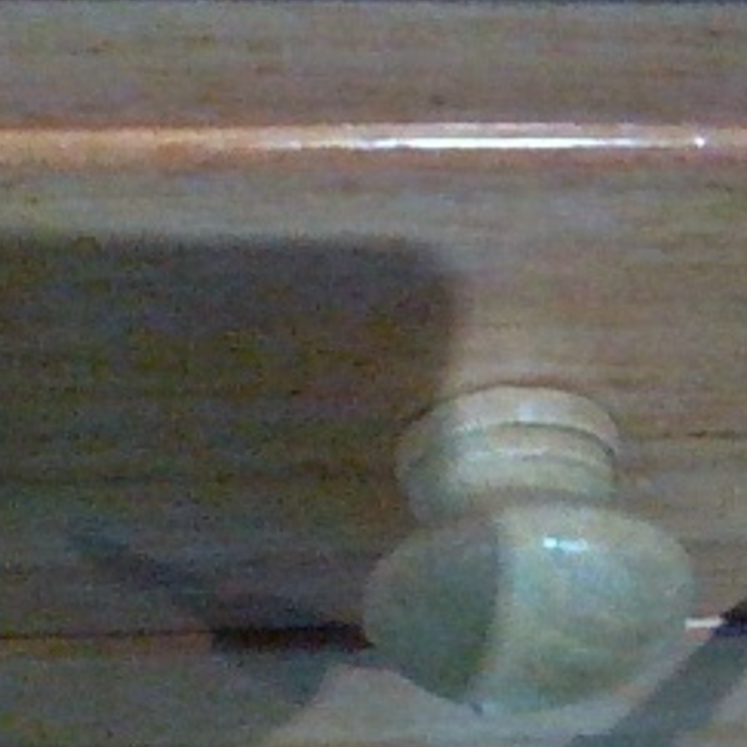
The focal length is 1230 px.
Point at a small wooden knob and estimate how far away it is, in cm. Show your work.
Position in the image: (533, 594)
Endpoints: (506, 707), (573, 395)
Apparent size = sqrt((573 - 506)^2 + (707 - 395)^2) = 319 px
True size: about 2.4 cm
Distance from the camera = focal length * true size / apparent size = 1230 * 2.4 / 319 = 9.3 cm
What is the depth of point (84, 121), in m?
0.07
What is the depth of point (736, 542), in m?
0.12
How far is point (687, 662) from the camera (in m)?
0.14
